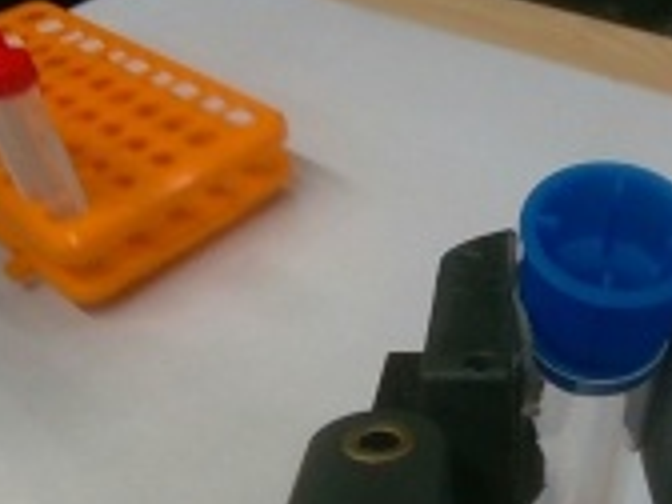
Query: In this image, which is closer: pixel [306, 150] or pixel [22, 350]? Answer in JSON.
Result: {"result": "pixel [22, 350]"}
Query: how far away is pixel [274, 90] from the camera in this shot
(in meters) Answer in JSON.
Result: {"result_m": 0.542}
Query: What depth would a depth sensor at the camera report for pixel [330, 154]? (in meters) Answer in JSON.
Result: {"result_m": 0.478}
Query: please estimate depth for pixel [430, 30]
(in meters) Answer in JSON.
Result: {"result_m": 0.571}
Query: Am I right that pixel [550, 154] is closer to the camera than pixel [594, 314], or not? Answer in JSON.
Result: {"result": false}
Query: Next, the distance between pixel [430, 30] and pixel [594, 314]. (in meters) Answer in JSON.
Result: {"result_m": 0.516}
